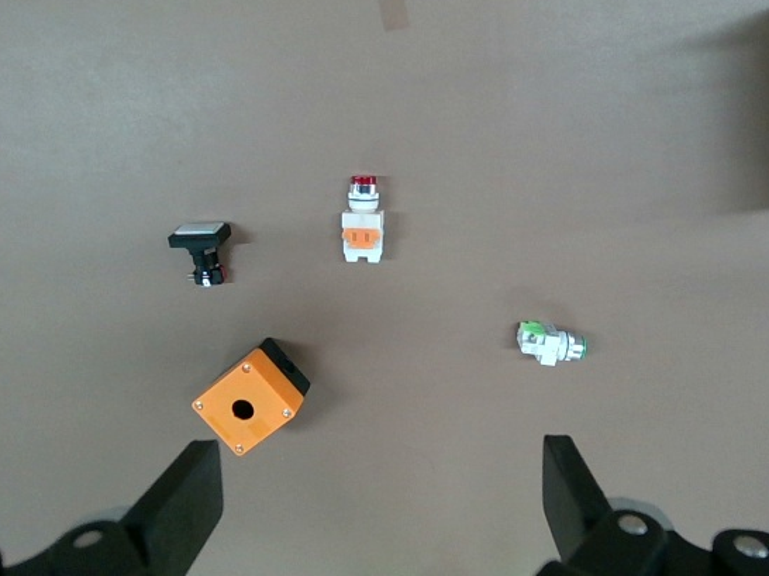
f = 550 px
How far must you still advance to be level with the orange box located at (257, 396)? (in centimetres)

34.5 cm

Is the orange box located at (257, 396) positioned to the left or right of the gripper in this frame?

Left

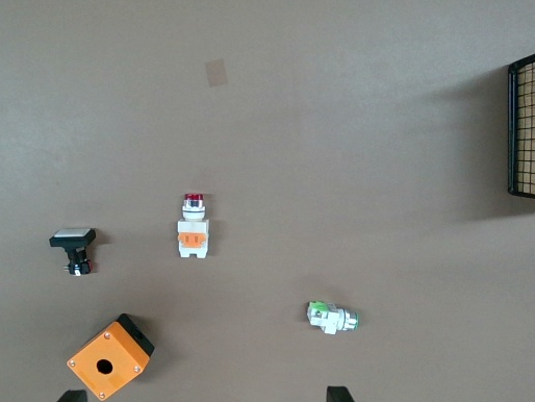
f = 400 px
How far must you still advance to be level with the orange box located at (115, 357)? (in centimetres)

34.5 cm

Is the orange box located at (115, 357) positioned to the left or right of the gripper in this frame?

Left

